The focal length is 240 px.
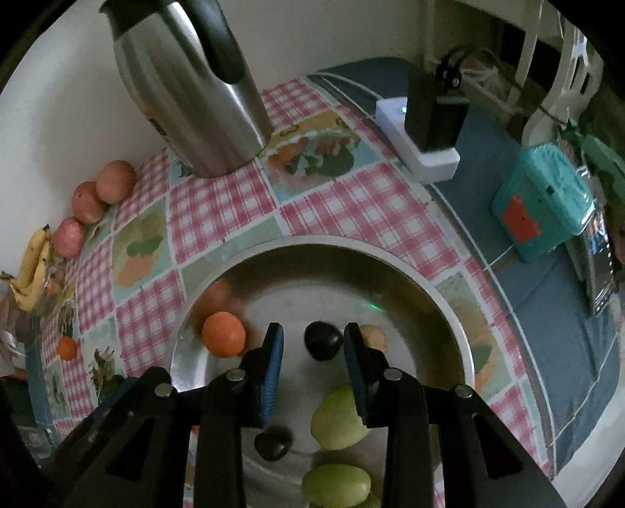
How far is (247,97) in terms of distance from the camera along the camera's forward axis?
0.20 metres

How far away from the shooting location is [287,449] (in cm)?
14.3

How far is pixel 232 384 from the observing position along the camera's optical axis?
0.236 feet

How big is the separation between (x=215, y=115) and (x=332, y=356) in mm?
238

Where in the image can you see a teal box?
(538, 206)

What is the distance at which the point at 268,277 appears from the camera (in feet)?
0.61

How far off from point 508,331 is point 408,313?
10.1 cm

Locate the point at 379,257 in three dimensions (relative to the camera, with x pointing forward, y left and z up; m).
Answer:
(0.158, -0.046, 0.008)

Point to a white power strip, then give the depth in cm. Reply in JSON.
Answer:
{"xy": [420, 156], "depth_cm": 18.5}

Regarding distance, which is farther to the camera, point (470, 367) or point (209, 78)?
point (209, 78)

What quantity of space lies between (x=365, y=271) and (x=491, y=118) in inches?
12.67

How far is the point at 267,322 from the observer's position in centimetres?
18.8

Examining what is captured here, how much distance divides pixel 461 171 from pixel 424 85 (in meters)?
0.11

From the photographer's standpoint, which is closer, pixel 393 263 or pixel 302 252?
pixel 393 263

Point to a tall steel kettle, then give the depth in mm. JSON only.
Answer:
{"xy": [187, 90], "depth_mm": 149}

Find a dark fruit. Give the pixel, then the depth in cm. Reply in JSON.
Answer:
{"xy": [322, 340], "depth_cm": 15.5}

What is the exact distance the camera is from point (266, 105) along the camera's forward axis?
290 mm

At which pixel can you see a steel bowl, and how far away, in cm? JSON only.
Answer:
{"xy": [312, 250], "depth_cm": 17.2}

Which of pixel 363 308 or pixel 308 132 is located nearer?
pixel 363 308

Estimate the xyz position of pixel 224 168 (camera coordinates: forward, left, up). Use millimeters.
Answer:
(245, 99, 115)

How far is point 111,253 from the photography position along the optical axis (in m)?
0.25

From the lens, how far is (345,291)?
7.17 inches
